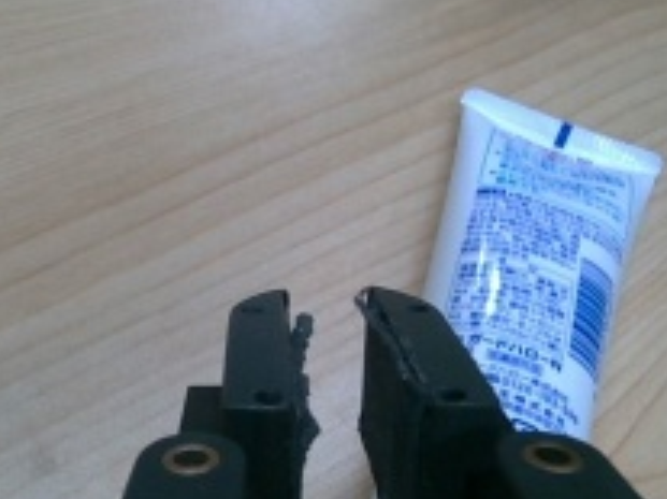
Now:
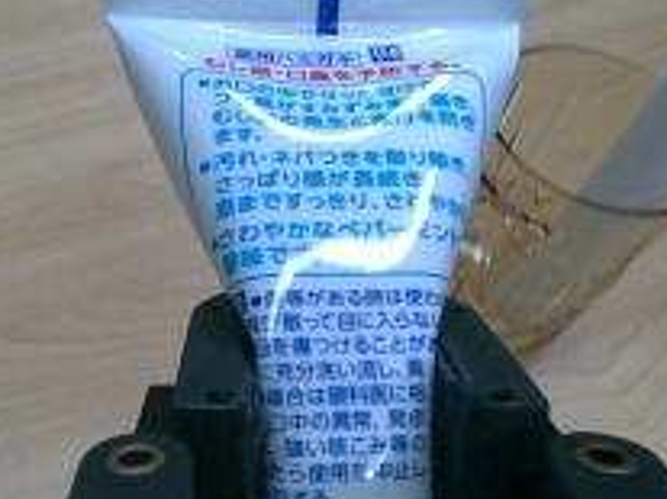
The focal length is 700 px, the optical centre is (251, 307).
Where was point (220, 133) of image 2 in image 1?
moved
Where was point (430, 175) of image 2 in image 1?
moved
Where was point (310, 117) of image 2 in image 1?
moved
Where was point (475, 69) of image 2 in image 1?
moved
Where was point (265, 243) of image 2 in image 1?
moved
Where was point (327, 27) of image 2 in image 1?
moved
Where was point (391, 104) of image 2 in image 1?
moved
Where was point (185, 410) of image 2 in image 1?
on the gripper
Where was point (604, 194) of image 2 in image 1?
out of view
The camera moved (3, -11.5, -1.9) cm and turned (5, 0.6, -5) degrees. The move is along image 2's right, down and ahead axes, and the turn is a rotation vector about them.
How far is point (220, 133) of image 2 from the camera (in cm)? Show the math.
Same point in image 1: it moved, so can't triangulate
Estimated depth ~ 8.9 cm
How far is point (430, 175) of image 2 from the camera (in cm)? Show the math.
Same point in image 1: it moved, so can't triangulate
Estimated depth ~ 8.7 cm
